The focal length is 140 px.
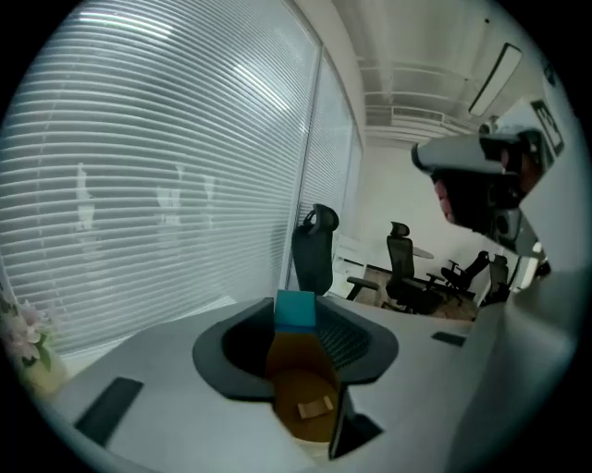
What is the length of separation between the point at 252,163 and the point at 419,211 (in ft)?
11.077

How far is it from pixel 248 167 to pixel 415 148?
483 mm

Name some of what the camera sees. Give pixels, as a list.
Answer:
- tan block (314, 406)
- blue block (296, 309)
- long strip light (498, 78)

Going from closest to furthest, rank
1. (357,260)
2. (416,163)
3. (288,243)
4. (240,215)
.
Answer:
(416,163) < (240,215) < (288,243) < (357,260)

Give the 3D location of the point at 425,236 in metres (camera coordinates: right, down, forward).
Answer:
(2.770, 0.036, 2.349)

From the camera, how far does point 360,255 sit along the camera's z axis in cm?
150.2

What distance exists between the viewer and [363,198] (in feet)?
9.140

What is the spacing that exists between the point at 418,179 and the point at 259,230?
3.476 meters

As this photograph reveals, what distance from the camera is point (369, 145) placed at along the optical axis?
261.6 centimetres

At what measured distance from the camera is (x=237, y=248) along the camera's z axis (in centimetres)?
50.2

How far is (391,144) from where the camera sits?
2.421 meters

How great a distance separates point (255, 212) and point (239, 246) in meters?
0.150

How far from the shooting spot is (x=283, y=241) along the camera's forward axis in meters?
0.774

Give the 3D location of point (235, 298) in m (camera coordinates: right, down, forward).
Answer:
(-0.257, 0.273, 0.529)

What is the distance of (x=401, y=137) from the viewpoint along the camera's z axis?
2.112 m

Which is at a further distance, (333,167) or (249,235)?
(333,167)

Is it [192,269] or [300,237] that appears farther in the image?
[300,237]

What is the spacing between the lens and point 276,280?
793mm
